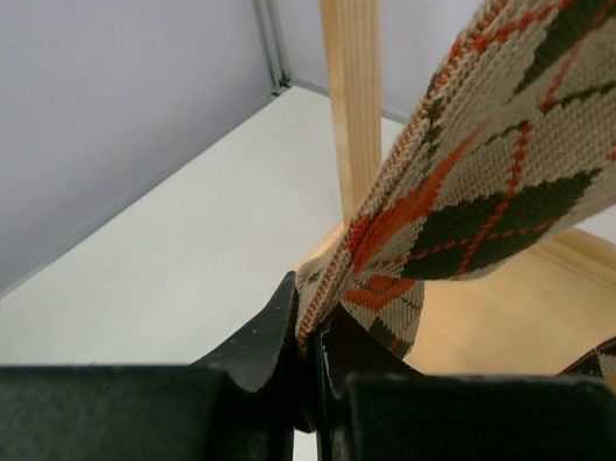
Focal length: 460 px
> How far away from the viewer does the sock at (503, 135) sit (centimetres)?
11 cm
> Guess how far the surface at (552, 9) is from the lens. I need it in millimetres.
85 mm
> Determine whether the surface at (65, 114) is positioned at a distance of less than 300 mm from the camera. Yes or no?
No
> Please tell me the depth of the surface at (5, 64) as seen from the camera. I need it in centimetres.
52 cm
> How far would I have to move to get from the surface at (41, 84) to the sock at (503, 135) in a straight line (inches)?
24 in
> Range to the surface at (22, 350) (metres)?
0.50 m
